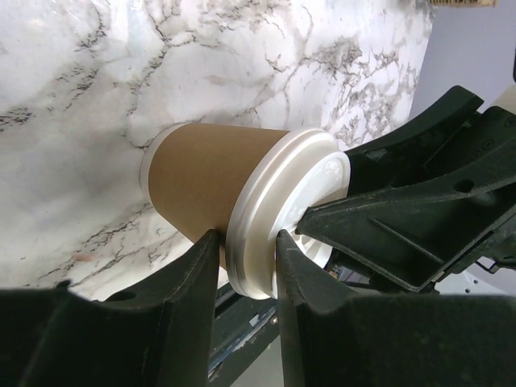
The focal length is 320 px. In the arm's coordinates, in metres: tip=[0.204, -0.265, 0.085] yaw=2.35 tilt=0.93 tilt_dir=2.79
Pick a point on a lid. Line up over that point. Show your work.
Lid: at (305, 172)
Spot straight below the gripper: (154, 189)
Error right in the picture ≈ 0.017 m
Error up in the picture ≈ 0.032 m
Picture right, in the arm's axes = (cos(yaw), sin(yaw)) = (cos(2.35), sin(2.35)) = (-0.703, 0.711)
Picture up, in the arm's axes = (-sin(yaw), cos(yaw)) = (-0.711, -0.703)
Move = error right * picture right + error up * picture up = 0.017 * (-0.703, 0.711) + 0.032 * (-0.711, -0.703) = (-0.035, -0.010) m
Target = tip + move = (0.204, -0.265) + (-0.035, -0.010) = (0.169, -0.275) m
Distance to move = sqrt((-0.035)^2 + (-0.010)^2) = 0.036 m
Already lined up (within 0.02 m)? 0.036 >= 0.02, so no
